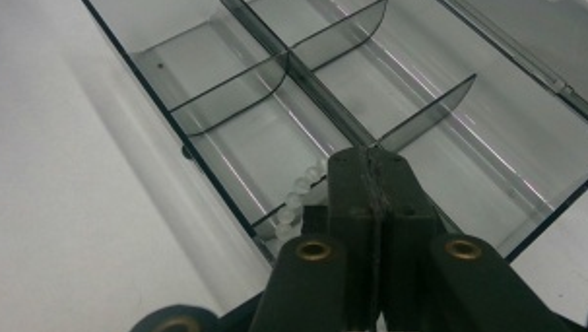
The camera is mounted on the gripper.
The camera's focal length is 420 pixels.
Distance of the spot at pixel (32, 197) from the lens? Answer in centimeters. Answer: 18.0 centimeters
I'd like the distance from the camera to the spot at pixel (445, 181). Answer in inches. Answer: 7.1 inches
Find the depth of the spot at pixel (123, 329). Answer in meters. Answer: 0.156 meters
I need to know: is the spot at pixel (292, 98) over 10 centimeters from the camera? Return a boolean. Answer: true
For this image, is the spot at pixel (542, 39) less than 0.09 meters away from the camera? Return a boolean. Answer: false
